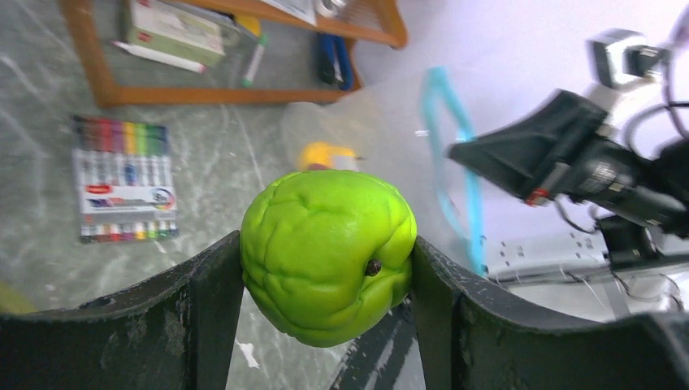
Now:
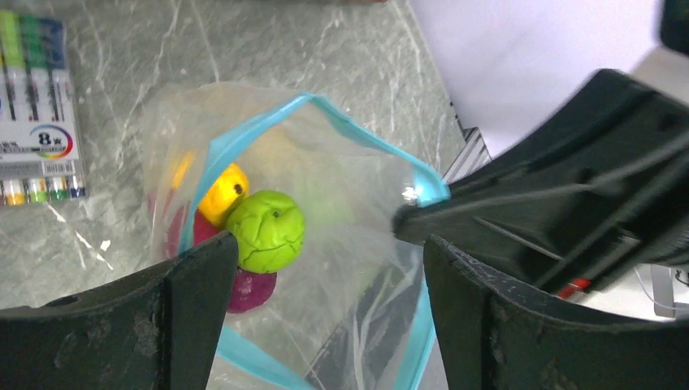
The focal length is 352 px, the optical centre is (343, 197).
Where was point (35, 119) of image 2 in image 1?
[152, 185]
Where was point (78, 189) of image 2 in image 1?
[175, 230]
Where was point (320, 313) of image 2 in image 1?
hidden
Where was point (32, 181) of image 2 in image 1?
[150, 224]
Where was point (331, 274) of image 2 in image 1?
hidden
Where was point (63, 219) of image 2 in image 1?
[164, 251]
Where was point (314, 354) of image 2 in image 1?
[335, 367]
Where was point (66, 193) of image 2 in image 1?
[167, 232]
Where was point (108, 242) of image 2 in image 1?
hidden
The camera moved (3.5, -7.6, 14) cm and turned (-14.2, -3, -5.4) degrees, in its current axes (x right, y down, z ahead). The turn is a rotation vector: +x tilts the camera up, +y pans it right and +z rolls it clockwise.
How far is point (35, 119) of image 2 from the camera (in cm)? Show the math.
In image 1: (152, 185)
Lens distortion: small
Corrected for the turn = (152, 185) rotated by (14.2, 3, 5.4) degrees = (173, 79)
Shift in x = 173 − 35 = 138 px
Pixels from centre = 173 − 343 = -170 px
Depth = (focal length × move right − pixels from centre × move ahead) / shift = (352 × 3.5 − (-170) × 14) / 138 = (1232 − (-2380)) / 138 = 3612 / 138 = 26.2 cm
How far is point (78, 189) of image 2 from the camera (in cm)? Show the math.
In image 1: (175, 230)
Lens distortion: small
Corrected for the turn = (175, 230) rotated by (14.2, 3, 5.4) degrees = (197, 128)
Shift in x = 197 − 78 = 119 px
Pixels from centre = 197 − 343 = -146 px
Depth = (focal length × move right − pixels from centre × move ahead) / shift = (352 × 3.5 − (-146) × 14) / 119 = (1232 − (-2044)) / 119 = 3276 / 119 = 27.5 cm
